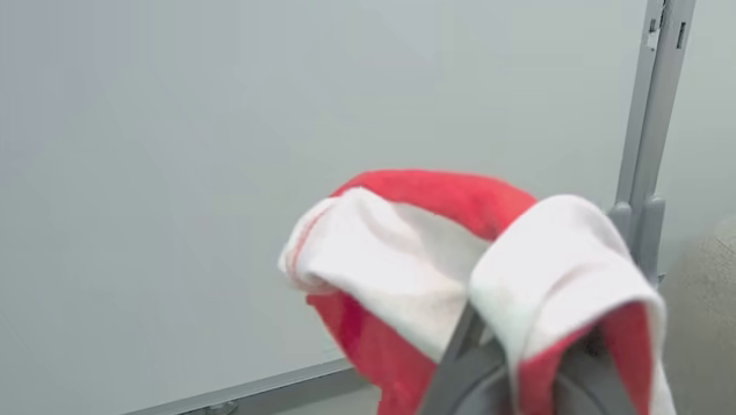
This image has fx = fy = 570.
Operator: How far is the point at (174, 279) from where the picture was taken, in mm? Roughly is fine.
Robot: 653 millimetres
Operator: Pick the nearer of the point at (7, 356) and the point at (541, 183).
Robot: the point at (7, 356)
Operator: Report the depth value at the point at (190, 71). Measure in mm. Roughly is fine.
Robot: 572 millimetres
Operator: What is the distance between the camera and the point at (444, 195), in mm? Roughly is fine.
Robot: 113 millimetres
